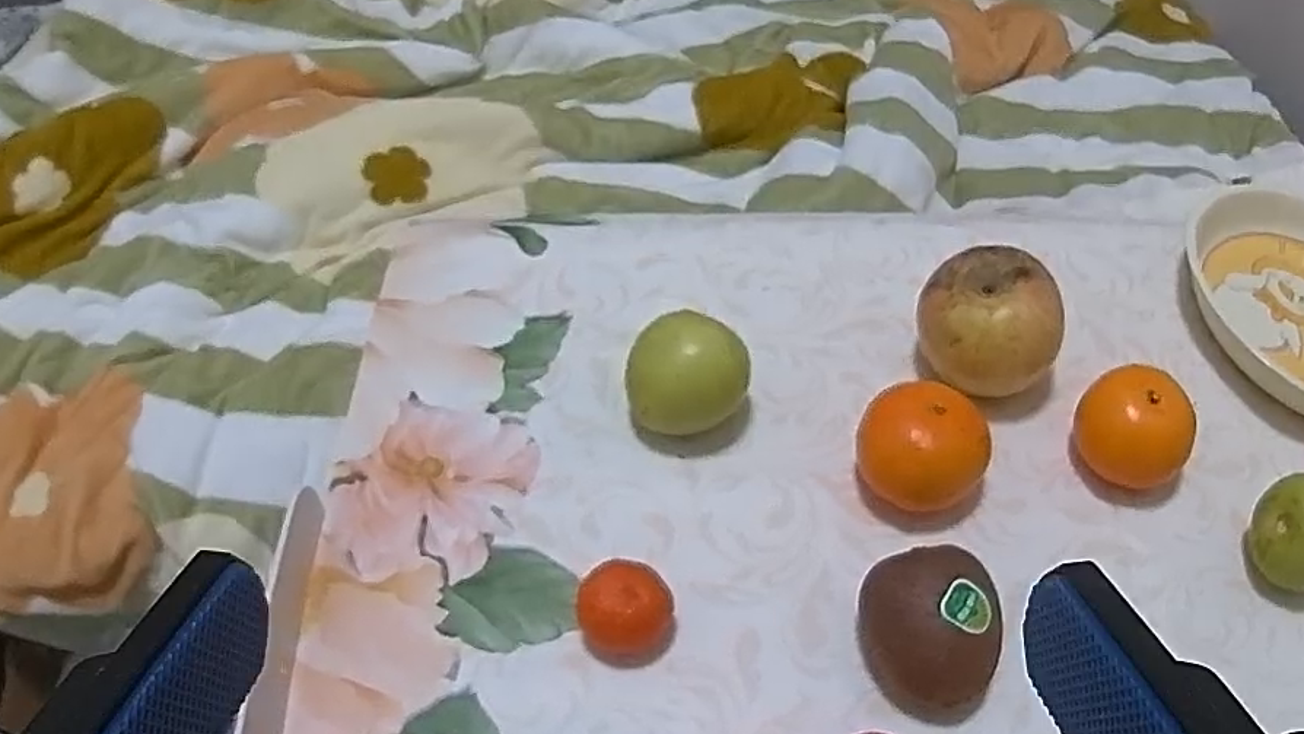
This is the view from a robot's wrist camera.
Input: If the photo were flipped vertically, which side would the kiwi be on, left or right?
[1] left
[2] right
Output: [2]
Input: If a scanner moves across this frame right to left, which of the brown pear or the green apple gets scanned earlier?
[1] the brown pear
[2] the green apple
Output: [1]
Input: If the brown pear tows the green apple behind it, which way is the pair heading in the image, left or right?
[1] right
[2] left
Output: [1]
Input: If you cut the picture in two and binned the half without the kiwi, which half, right or left, did you bin?
[1] left
[2] right
Output: [1]
